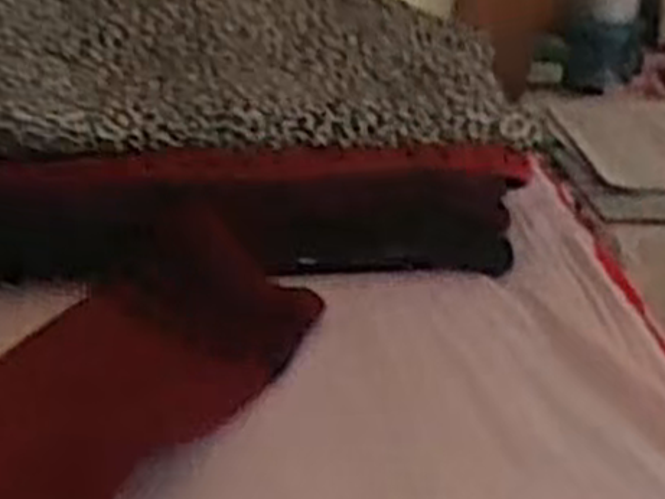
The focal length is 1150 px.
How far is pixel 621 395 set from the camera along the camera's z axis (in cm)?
75.2

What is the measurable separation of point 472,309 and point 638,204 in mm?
310

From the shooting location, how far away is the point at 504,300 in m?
0.825

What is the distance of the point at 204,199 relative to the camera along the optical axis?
764 millimetres

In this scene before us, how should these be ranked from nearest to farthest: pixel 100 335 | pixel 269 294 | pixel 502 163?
pixel 100 335 → pixel 269 294 → pixel 502 163

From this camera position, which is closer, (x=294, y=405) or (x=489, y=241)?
(x=294, y=405)

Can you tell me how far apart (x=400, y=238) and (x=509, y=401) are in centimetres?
14.8

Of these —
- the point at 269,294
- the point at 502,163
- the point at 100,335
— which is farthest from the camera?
the point at 502,163

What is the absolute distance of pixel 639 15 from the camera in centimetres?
126.1

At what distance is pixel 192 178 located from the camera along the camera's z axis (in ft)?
2.485

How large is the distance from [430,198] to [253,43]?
16.9cm

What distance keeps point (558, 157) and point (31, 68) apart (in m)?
0.536

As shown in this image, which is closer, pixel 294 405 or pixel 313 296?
pixel 294 405

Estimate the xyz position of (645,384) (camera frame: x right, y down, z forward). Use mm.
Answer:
(200, 88, 764)

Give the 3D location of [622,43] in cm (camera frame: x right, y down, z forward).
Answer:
(29.5, -21.0, 125.1)

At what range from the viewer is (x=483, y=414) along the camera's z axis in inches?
28.41

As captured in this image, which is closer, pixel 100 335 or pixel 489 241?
pixel 100 335

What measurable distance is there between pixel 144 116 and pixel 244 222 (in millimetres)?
99

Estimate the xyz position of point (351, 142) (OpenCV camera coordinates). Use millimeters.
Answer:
(12, -71, 780)

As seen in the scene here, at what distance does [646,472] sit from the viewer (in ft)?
2.290

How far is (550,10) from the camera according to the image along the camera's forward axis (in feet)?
4.087

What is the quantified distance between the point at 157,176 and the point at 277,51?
0.150 meters

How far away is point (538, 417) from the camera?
2.381 ft
